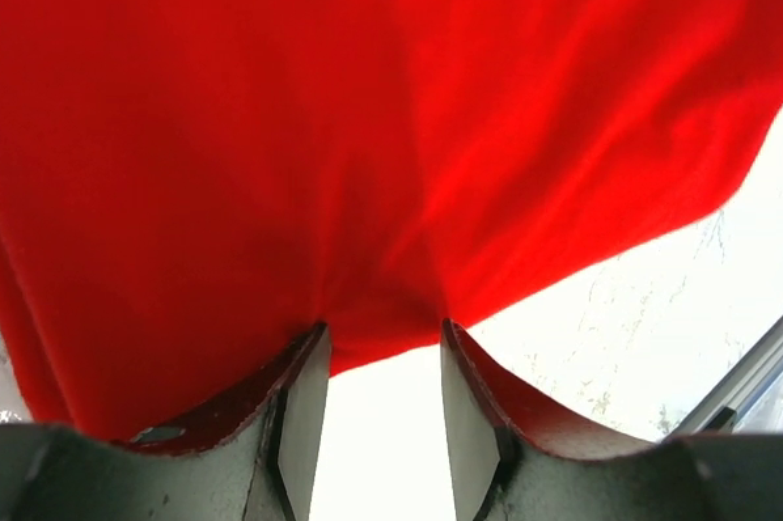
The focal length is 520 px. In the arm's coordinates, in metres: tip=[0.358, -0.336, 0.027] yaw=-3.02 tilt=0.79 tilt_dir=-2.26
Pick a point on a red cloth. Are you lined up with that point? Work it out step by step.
Red cloth: pixel (223, 153)
Going straight down, the gripper lands at: (356, 322)
Error right in the picture: about -0.037 m
Error up in the picture: about 0.055 m
Picture right, in the arm's axes = (cos(yaw), sin(yaw)) = (cos(-3.02), sin(-3.02)) = (-0.993, -0.121)
Picture up, in the arm's axes = (-sin(yaw), cos(yaw)) = (0.121, -0.993)
Move = error right * picture right + error up * picture up = -0.037 * (-0.993, -0.121) + 0.055 * (0.121, -0.993) = (0.043, -0.050) m
Target = tip + move = (0.358, -0.336) + (0.043, -0.050) = (0.401, -0.386) m
Length of the move = sqrt(0.043^2 + (-0.050)^2) = 0.066 m
Lined up (within 0.02 m)? 0.066 >= 0.02, so no
